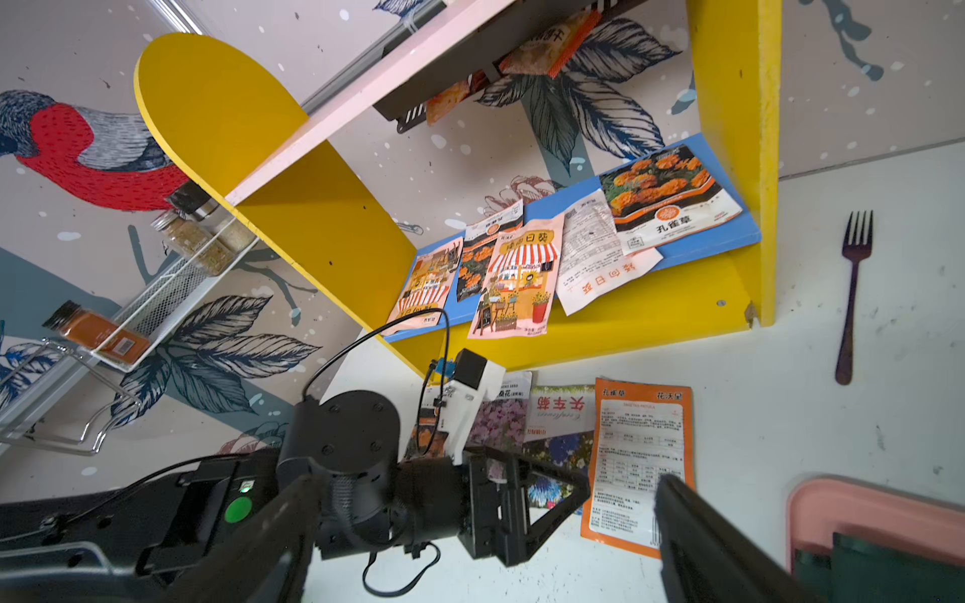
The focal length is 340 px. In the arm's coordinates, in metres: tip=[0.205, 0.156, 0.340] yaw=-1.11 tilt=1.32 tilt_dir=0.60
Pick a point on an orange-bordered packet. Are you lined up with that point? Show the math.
Orange-bordered packet: pixel (645, 415)
Where the gripper would land if lowered straight down: below the image
Error right in the image ≈ 0.042 m
Error up in the image ≈ 0.176 m
Image right, in the arm's axes = (cos(yaw), sin(yaw)) = (cos(-1.11), sin(-1.11)) = (0.445, -0.896)
Image up, in the arm's axes = (-sin(yaw), cos(yaw)) = (0.896, 0.445)
Move = error right * image right + error up * image up = 0.042 * (0.445, -0.896) + 0.176 * (0.896, 0.445) = (0.176, 0.041) m
Goal = tip + move = (0.205, 0.156) + (0.176, 0.041) = (0.381, 0.197) m
Distance to move = sqrt(0.176^2 + 0.041^2) = 0.181 m
Lined up (within 0.02 m)? 0.181 >= 0.02, so no
